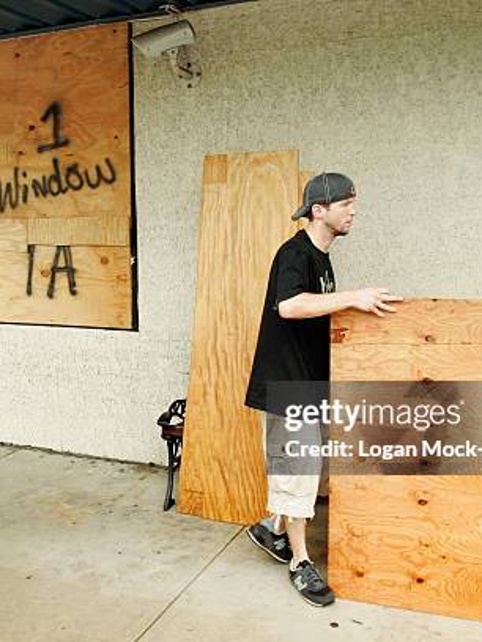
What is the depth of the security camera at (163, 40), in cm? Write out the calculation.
Edges: (135, 49), (194, 29)
Real size ≈ 37.0 cm
Size in pixels = sqrt((194 - 135)^2 + (49 - 29)^2) = 62 px
Focal length ≈ 670 px
Distance = focal length * real size / size in pixels = 670 * 37.0 / 62 = 399.8 cm
